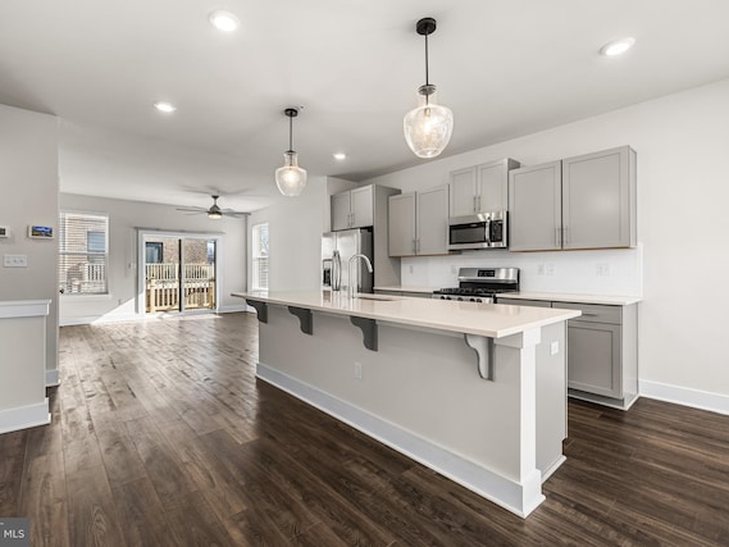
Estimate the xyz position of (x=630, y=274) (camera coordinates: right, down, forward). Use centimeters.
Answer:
(242, 1, 342)

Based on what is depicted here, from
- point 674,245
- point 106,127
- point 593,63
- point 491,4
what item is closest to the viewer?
point 491,4

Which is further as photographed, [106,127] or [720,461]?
[106,127]

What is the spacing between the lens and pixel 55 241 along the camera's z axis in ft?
11.4

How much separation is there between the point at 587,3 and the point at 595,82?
3.38ft

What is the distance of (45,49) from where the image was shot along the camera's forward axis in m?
2.41

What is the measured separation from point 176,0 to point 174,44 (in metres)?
0.43

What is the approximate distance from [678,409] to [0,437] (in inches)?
198

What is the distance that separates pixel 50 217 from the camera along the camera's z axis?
3431mm

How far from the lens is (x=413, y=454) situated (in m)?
2.20

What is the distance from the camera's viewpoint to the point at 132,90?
9.72ft

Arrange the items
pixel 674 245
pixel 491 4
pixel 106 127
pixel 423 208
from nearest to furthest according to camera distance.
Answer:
pixel 491 4 < pixel 674 245 < pixel 106 127 < pixel 423 208

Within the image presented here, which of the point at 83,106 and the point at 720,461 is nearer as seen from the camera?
the point at 720,461

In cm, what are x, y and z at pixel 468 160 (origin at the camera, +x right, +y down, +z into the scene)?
(129, -141, 463)

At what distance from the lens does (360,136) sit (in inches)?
162

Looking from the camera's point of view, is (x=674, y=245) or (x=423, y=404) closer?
(x=423, y=404)

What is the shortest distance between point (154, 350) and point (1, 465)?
3.01m

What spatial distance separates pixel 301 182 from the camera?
329 cm

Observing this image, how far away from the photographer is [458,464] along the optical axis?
1.98 meters

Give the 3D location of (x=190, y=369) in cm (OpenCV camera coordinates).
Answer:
(-195, 107, 400)

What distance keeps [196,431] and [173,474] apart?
0.54 m

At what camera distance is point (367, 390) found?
2.56m

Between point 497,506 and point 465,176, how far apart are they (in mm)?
3398
